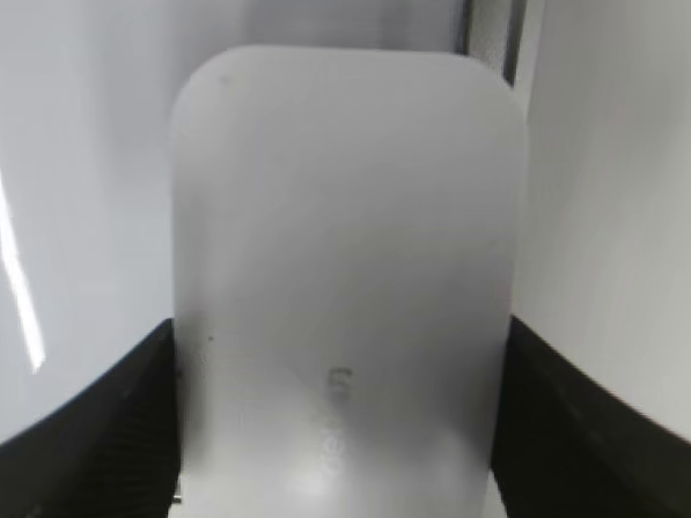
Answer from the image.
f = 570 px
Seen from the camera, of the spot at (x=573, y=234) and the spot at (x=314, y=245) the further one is the spot at (x=573, y=234).
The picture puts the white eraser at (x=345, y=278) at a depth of 10.0 cm.
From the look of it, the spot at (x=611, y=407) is 8.5 cm from the camera.
